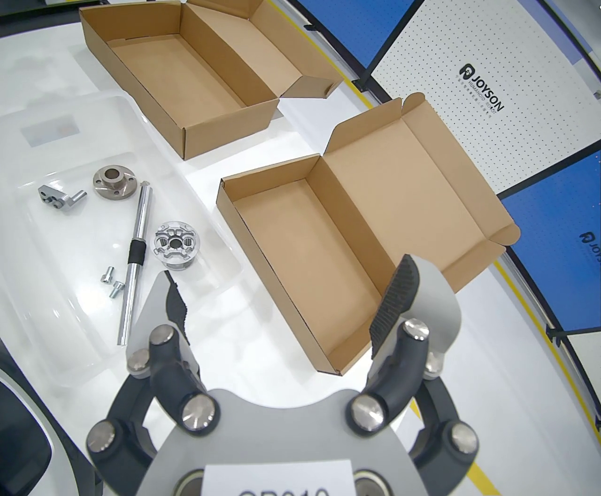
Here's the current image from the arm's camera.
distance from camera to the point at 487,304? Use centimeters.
Roughly 155.7 cm.
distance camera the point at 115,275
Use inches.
Roughly 11.2 in.
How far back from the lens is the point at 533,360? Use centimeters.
Roughly 157.7 cm.
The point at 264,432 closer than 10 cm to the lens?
Yes.
